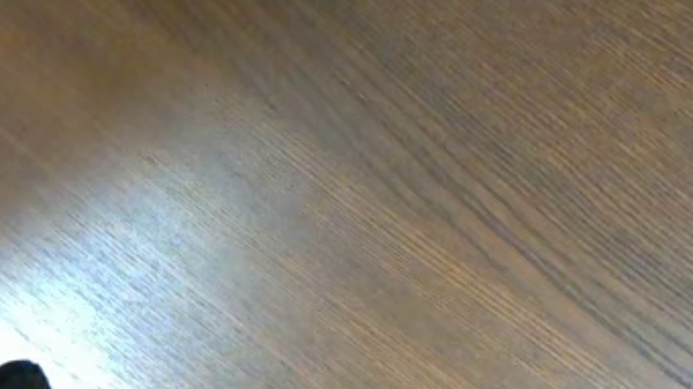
which farther pixel 178,168 vs pixel 449,210 = pixel 178,168
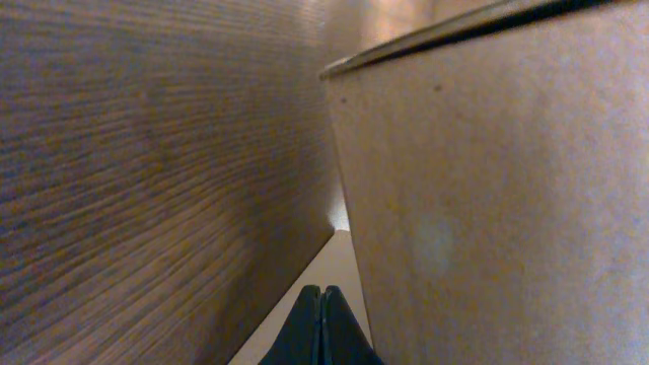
which farther pixel 86,166 vs pixel 303,149 = pixel 303,149
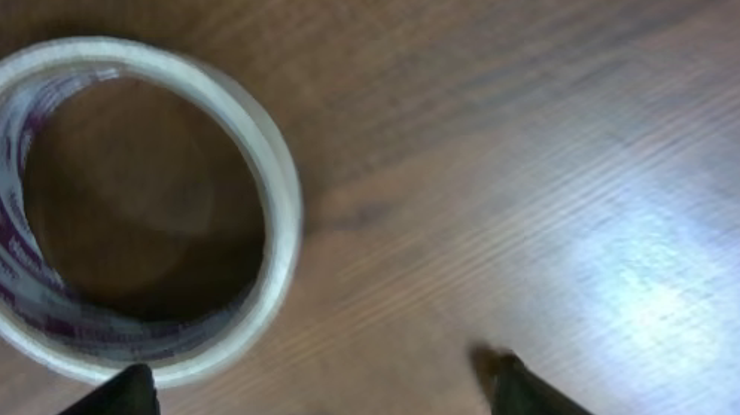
which farther pixel 40,150 vs pixel 591,357 = pixel 591,357
